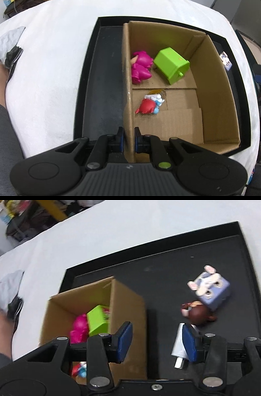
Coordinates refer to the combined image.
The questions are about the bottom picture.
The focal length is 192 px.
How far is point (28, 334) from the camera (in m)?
0.461
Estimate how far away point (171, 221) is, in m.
0.416
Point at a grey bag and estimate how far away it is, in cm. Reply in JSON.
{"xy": [4, 285], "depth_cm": 64.0}
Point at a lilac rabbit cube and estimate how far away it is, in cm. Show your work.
Pixel: (210, 287)
Endpoints: (198, 299), (221, 275)
Apparent size = √((221 - 198)² + (299 - 275)²) = 33 px
True size ≈ 4.7 cm
Depth = focal length × true size / apparent size = 192 × 4.7 / 33 = 27.3 cm
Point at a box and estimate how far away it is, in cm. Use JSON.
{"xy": [125, 306], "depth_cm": 25.9}
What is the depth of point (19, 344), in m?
0.466
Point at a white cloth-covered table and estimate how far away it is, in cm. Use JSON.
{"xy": [151, 213], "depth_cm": 45.8}
